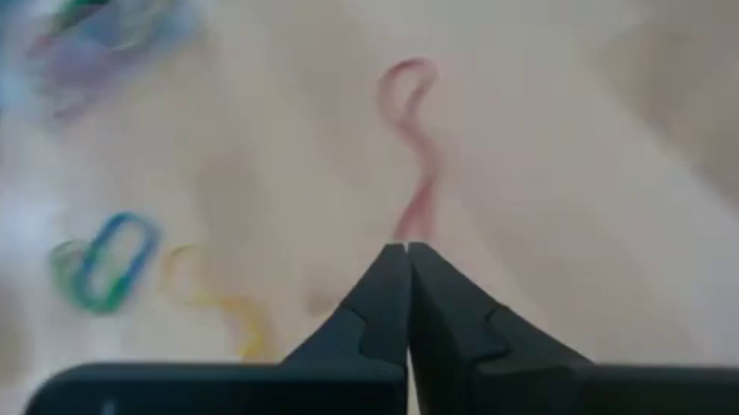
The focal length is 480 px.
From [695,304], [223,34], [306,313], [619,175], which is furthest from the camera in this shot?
[223,34]

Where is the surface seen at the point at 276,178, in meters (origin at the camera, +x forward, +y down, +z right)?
(0.291, -0.018, -0.057)

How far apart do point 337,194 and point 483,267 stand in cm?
9.1

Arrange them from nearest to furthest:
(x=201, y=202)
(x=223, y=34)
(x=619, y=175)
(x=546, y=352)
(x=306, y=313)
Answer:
(x=546, y=352) < (x=619, y=175) < (x=306, y=313) < (x=201, y=202) < (x=223, y=34)

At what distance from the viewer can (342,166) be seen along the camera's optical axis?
27.8 cm

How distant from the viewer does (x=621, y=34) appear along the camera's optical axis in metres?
0.26

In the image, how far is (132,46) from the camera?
1.270 feet

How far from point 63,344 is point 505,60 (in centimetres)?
31.6

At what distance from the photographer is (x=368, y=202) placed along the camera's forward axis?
0.26 meters

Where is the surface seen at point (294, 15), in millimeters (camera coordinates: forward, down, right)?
(355, -144, -56)

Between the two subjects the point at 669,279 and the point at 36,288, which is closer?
the point at 669,279

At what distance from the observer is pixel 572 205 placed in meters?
0.23

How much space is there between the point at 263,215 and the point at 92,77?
0.781ft

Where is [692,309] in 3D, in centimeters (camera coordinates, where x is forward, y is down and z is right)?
(19.1, 3.9, 12.6)

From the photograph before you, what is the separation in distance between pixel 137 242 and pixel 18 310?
0.10m

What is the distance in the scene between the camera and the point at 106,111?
38.2 cm

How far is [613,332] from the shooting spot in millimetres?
197

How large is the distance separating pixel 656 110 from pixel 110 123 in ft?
1.22

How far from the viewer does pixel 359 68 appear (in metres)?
0.31

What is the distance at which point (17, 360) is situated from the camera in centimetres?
29.9

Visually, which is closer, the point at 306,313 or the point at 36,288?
the point at 306,313

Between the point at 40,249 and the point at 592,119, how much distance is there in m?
0.37

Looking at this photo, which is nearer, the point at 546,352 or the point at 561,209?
the point at 546,352
